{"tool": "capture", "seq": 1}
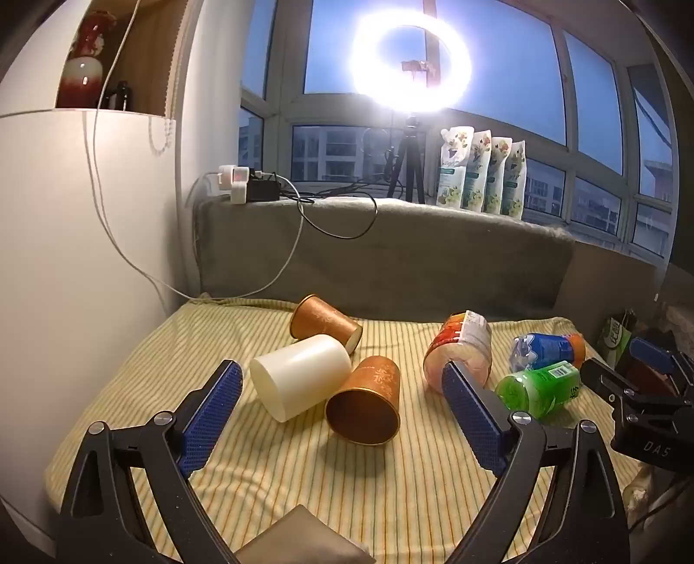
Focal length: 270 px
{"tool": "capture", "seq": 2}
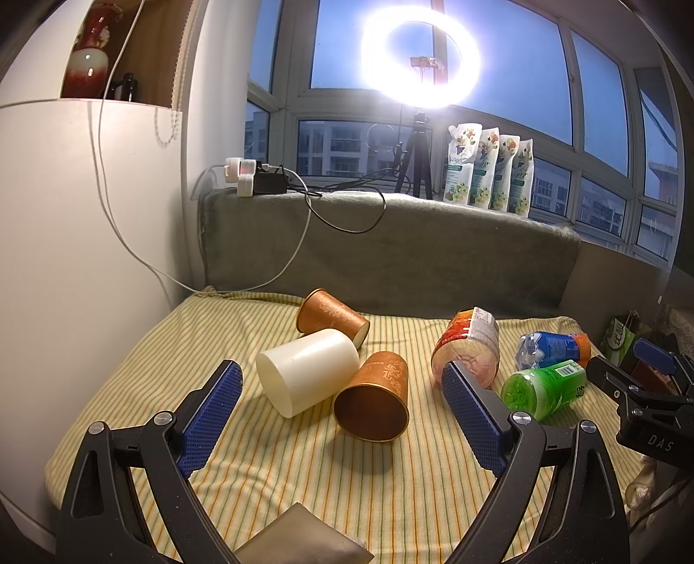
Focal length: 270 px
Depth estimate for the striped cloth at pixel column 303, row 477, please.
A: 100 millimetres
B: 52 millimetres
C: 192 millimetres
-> C
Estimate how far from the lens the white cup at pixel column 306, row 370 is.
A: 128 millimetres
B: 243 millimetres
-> B
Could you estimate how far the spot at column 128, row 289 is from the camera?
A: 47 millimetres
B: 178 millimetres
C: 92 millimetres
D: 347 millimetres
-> D
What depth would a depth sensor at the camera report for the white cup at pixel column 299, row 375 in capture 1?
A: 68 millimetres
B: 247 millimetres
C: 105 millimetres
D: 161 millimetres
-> B
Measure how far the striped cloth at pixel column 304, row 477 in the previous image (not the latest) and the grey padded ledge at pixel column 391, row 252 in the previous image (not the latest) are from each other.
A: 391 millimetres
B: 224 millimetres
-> A
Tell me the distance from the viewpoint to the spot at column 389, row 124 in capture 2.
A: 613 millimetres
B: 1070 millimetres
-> B
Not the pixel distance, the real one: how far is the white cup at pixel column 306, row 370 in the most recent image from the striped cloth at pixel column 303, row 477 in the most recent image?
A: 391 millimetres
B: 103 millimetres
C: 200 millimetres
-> B
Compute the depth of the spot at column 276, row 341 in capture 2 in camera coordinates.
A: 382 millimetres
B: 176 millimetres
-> A
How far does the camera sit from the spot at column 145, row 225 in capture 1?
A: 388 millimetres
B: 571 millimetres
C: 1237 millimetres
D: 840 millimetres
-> A
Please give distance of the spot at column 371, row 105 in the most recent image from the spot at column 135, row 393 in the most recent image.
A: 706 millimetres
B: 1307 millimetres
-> B
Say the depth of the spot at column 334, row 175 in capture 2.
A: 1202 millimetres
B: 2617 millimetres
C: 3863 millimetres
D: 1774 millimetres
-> A
